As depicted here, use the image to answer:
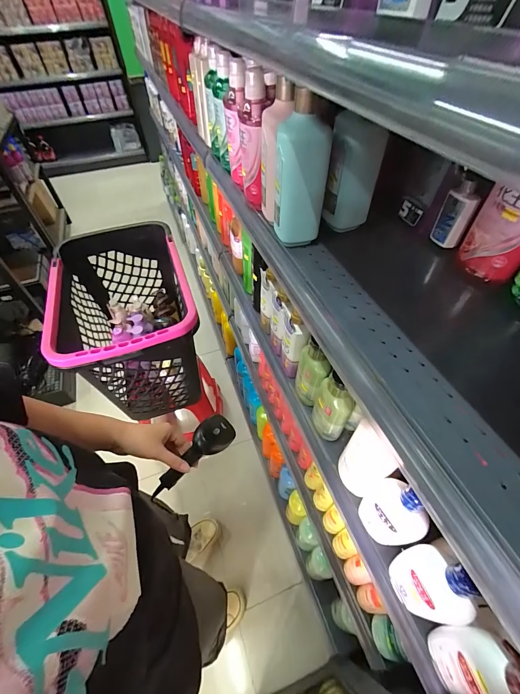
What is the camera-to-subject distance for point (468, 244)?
19.40 inches

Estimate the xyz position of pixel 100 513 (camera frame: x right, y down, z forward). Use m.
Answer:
(-0.170, 0.177, 0.324)

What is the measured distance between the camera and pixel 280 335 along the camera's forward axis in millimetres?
750

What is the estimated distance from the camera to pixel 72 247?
1038 mm

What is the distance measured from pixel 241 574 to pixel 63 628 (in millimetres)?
1145

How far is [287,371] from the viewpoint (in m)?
0.769

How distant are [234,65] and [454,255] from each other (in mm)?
534

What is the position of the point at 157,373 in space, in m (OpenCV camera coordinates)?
(-0.310, 0.080, 0.920)

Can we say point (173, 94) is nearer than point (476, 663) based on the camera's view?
No

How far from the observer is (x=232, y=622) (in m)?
1.042

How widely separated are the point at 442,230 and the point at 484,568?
49.1 centimetres

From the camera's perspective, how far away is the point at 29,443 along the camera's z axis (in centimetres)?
28.7

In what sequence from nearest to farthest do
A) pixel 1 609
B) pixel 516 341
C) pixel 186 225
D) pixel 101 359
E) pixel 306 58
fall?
pixel 1 609
pixel 306 58
pixel 516 341
pixel 101 359
pixel 186 225

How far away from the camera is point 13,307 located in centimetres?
177.0

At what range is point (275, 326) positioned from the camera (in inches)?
29.82

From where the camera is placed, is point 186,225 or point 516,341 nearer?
point 516,341

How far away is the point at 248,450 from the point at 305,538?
20.13 inches

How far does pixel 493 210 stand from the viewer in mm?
437

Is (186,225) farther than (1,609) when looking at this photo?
Yes

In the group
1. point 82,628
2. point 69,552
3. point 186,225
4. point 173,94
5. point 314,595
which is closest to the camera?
point 82,628

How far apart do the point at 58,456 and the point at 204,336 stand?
1.561 meters

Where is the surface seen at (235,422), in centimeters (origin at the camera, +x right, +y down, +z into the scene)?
(-13.5, 40.9, 165.5)

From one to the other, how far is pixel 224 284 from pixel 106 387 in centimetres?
73.9
